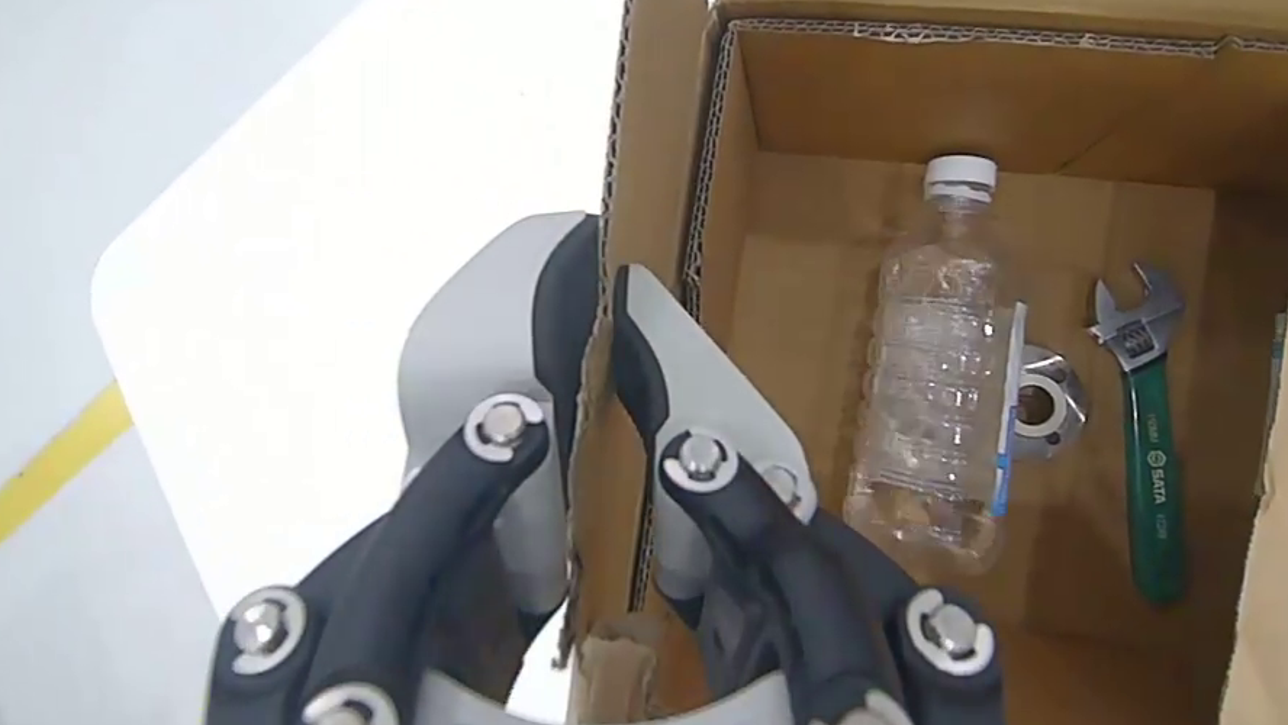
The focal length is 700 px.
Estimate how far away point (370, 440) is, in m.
0.463
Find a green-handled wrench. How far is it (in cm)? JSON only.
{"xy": [1149, 464], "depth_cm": 27.2}
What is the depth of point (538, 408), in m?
0.093
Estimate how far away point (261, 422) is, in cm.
49.2
